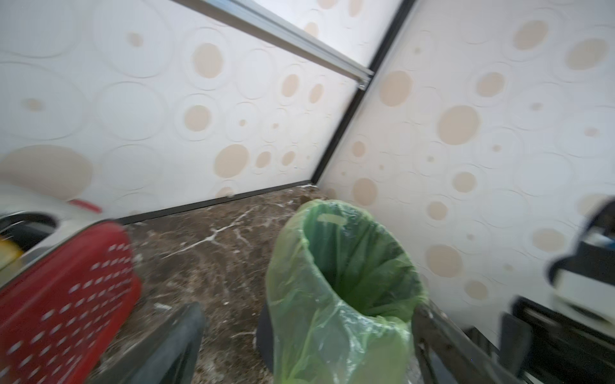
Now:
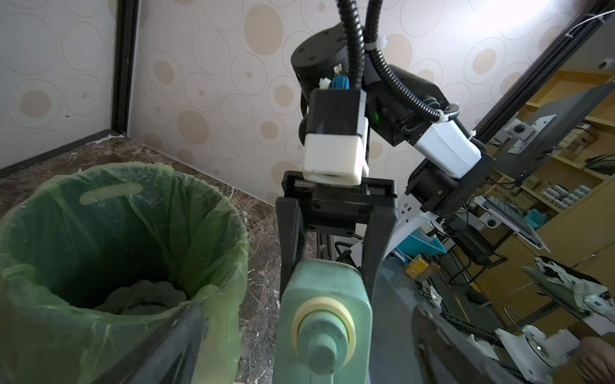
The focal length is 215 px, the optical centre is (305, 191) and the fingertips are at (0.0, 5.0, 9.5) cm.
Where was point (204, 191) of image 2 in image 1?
[389, 241]
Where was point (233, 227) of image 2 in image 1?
[411, 282]
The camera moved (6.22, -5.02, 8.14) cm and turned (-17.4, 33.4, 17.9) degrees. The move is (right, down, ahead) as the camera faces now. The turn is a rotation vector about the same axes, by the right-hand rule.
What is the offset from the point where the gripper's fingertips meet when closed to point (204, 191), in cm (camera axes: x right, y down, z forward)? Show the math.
In image 1: (389, 241)
Lens distortion: small
With the camera's turn undone = (389, 241) rotated by (17.4, -33.4, -17.9) degrees = (260, 166)
Shift in x = 260 - 204 = 56 px
Pixels from centre = 260 - 305 = -45 px
Depth = (focal length * move right - pixels from centre * move ahead) / shift = (215 * 6.22 - (-45) * 8.14) / 56 = (1337.3 - (-366.3)) / 56 = 1703.6 / 56 = 30.4 cm
Right of the camera = (x - centre x) * depth / focal length = (204 - 305) * 30.4 / 215 = -14.3 cm
Down from the camera = (y - centre y) * depth / focal length = (191 - 191) * 30.4 / 215 = 0.0 cm
From the fingertips = (right, down, depth) - fingertips = (-14.3, 0.0, 30.4) - (0.0, 5.0, 9.5) = (-14.3, -5.0, 20.9) cm
Is that point where the fingertips would close? no
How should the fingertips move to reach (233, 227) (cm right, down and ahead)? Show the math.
In image 1: (411, 282)
Lens distortion: small
With the camera's turn undone = (411, 282) rotated by (17.4, -33.4, -17.9) degrees = (286, 193)
Shift in x = 286 - 233 = 53 px
Pixels from centre = 286 - 305 = -19 px
Depth = (focal length * move right - pixels from centre * move ahead) / shift = (215 * 6.22 - (-19) * 8.14) / 53 = (1337.3 - (-154.66)) / 53 = 1491.96 / 53 = 28.2 cm
Right of the camera ~ -9.4 cm
Down from the camera ~ 4.4 cm
From the fingertips = (right, down, depth) - fingertips = (-9.4, 4.4, 28.2) - (0.0, 5.0, 9.5) = (-9.4, -0.6, 18.7) cm
Is that point where the fingertips would close? no
